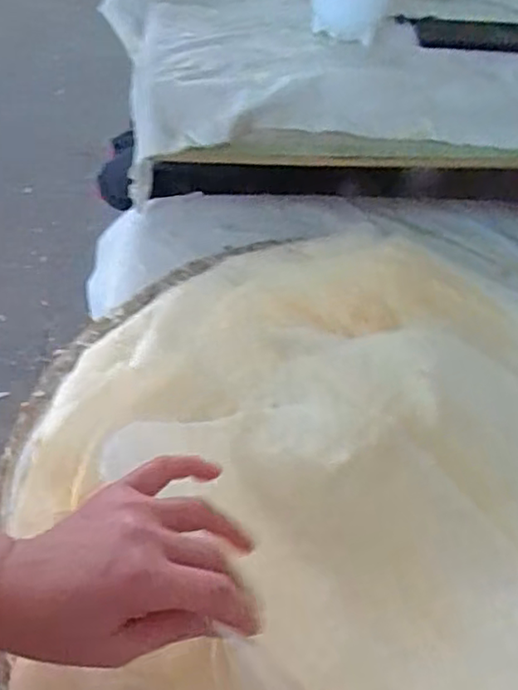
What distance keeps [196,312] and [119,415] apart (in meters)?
0.154

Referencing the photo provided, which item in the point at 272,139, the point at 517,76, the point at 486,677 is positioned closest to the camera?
the point at 486,677

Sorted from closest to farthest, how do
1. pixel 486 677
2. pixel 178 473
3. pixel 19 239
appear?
pixel 178 473, pixel 486 677, pixel 19 239

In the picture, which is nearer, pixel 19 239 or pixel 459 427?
pixel 459 427

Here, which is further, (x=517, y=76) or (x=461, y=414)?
(x=517, y=76)

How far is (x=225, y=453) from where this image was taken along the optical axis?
56.9 cm

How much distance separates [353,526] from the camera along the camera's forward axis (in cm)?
54.3

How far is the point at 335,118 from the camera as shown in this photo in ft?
2.453

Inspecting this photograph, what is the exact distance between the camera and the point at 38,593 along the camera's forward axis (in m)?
0.311

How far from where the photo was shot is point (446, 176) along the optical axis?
0.915 metres

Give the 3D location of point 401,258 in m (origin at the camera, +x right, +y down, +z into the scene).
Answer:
(0.166, -0.102, 0.764)

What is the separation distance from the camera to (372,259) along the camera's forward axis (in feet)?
2.508

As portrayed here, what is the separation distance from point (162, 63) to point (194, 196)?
0.644 feet

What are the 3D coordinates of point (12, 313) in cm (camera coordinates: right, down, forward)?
(-66.5, -8.6, 170.4)

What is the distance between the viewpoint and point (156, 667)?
18.41 inches

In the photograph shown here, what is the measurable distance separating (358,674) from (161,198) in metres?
0.664

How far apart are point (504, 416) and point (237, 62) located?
548 mm

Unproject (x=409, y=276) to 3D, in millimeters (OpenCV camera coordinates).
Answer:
(169, -78, 738)

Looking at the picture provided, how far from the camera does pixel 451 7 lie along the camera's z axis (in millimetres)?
1020

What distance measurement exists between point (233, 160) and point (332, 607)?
0.495 m

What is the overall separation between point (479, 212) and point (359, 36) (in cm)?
29.9

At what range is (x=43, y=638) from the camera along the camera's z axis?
31.7 cm

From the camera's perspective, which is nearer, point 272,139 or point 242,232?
point 272,139
